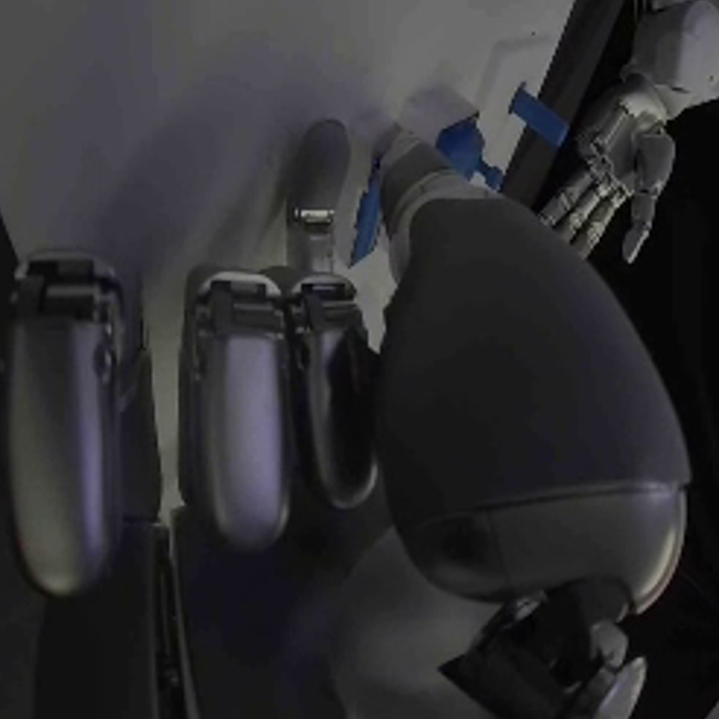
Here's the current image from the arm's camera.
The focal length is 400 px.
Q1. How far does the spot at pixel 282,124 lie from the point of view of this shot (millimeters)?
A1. 110

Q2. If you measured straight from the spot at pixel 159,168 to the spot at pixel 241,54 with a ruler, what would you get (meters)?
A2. 0.032

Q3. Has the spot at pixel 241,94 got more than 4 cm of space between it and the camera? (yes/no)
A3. Yes.

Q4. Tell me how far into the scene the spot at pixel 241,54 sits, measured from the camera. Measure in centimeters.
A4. 8.4

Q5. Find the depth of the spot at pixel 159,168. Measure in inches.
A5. 3.5

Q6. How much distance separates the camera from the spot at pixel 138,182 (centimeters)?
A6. 8.6

